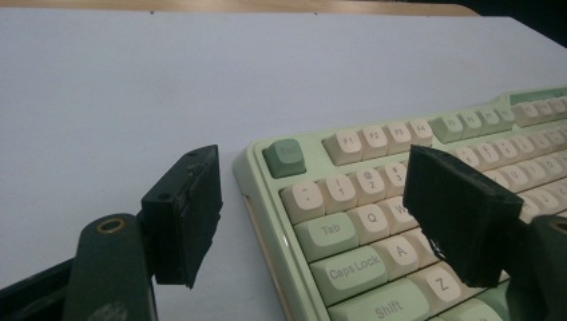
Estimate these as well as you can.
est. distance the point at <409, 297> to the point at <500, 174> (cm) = 11.3
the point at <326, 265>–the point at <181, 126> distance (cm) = 14.1
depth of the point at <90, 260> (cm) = 5.6
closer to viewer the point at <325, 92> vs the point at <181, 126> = point at <181, 126>
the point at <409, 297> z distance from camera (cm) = 12.0
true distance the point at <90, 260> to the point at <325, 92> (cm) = 23.5
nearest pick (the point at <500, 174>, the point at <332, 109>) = point at <500, 174>
